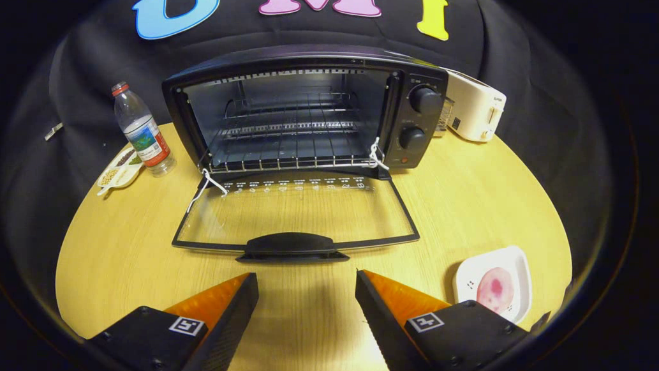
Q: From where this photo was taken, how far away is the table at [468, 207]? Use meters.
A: It's roughly 0.285 m from the lens.
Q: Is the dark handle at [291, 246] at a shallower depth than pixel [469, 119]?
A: Yes.
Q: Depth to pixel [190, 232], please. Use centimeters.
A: The depth is 23.2 cm.
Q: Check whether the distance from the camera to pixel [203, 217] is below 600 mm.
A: Yes.
